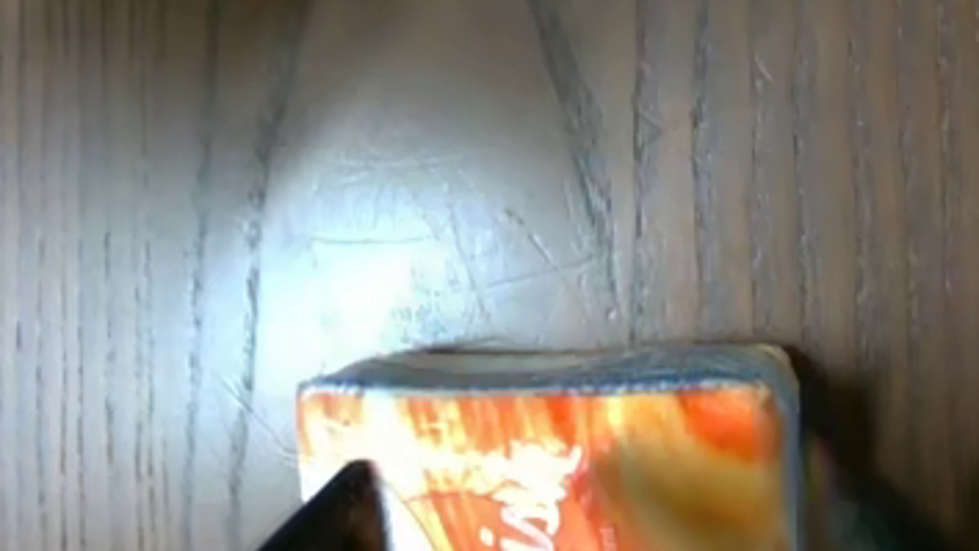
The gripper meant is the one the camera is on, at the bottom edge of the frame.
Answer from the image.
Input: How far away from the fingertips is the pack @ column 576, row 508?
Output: 3 cm
